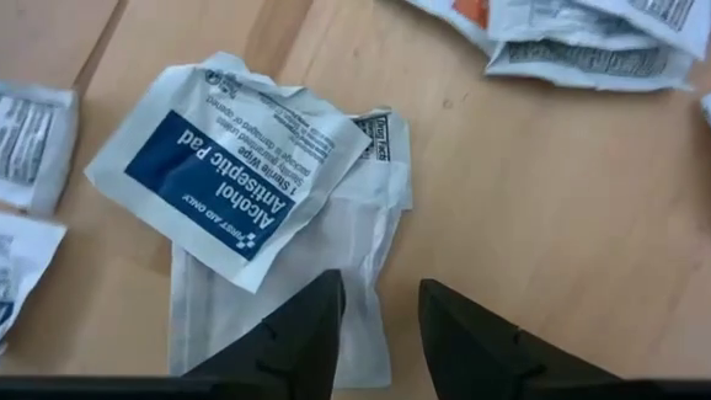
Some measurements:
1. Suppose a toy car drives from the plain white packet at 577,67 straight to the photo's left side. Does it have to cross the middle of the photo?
Yes.
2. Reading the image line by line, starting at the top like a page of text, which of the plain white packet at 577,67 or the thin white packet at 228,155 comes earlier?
The plain white packet.
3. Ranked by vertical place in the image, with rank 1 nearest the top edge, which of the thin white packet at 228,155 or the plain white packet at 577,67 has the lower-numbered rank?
The plain white packet.
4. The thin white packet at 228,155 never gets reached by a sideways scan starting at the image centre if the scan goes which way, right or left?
Right.
